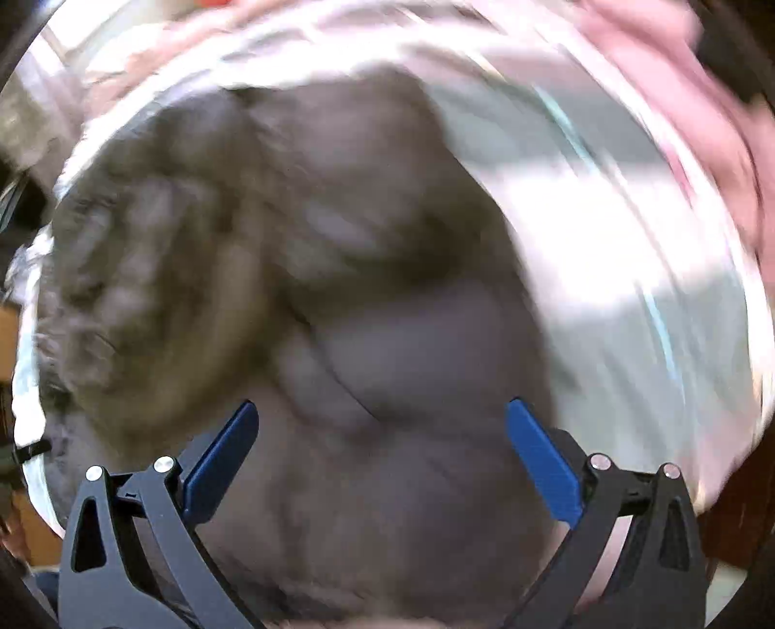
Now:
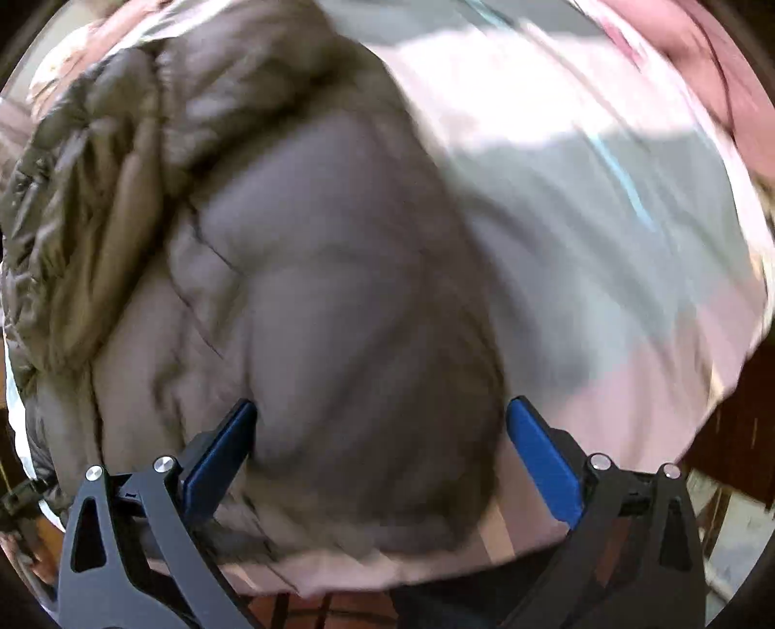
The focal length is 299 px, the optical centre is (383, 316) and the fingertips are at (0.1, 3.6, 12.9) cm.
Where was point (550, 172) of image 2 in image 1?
[613, 339]
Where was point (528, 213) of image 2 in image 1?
[588, 372]
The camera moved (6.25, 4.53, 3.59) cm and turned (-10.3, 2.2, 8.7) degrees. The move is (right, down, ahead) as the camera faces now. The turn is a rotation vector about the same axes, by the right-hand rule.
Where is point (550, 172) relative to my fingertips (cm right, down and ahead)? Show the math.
Match in image 1: (613, 339)
Lens distortion: too large to triangulate
Depth ~ 14.1 cm
Right of the camera ~ 9.9 cm
Down from the camera ~ -8.5 cm
Offset = (right, down, depth) - fingertips = (9.9, -8.5, 14.1) - (0.1, 3.6, 12.9) = (9.8, -12.1, 1.2) cm
Is that point where the fingertips would close? no
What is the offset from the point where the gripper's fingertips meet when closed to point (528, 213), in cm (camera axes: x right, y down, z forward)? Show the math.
Match in image 1: (588, 372)
Lens distortion: too large to triangulate
Depth ~ 14.0 cm
Right of the camera ~ 7.8 cm
Down from the camera ~ -5.5 cm
Offset = (right, down, depth) - fingertips = (7.8, -5.5, 14.0) - (0.1, 3.6, 12.9) = (7.7, -9.1, 1.1) cm
Is that point where the fingertips would close? no
